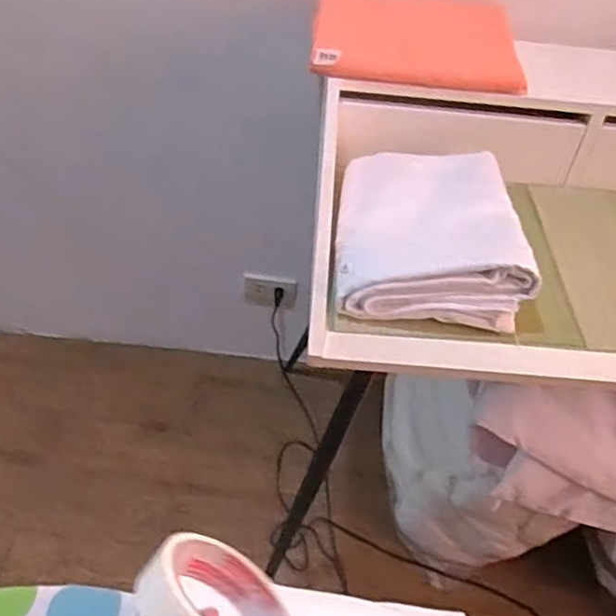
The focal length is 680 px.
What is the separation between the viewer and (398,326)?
81.8 centimetres

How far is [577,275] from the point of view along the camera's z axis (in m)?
0.90

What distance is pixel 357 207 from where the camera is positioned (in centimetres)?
90.7

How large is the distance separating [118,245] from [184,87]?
42.4cm

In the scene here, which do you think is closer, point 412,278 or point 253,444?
point 412,278

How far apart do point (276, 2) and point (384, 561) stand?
3.761 ft

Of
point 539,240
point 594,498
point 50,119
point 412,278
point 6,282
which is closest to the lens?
point 412,278

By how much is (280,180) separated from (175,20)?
397 millimetres

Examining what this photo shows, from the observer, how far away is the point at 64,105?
149.7 centimetres

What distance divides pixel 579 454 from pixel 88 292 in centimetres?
120.7

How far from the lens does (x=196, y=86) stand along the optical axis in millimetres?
1453

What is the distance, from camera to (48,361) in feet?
5.21

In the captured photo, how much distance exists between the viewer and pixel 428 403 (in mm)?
1389

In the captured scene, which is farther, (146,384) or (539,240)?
(146,384)

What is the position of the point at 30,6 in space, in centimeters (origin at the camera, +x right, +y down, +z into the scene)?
(-57.3, -62.3, 137.7)

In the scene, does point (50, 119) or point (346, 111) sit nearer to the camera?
point (346, 111)

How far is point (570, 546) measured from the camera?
1.35 meters

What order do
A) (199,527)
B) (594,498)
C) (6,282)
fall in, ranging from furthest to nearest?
(6,282), (199,527), (594,498)

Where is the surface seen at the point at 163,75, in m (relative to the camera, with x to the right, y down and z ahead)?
(-0.311, -0.499, 1.445)

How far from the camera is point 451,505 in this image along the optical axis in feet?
4.29

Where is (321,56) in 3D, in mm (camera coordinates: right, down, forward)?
(19, -346, 924)

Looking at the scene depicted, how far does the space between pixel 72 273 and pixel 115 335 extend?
0.620 feet

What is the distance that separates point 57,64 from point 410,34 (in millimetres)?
854
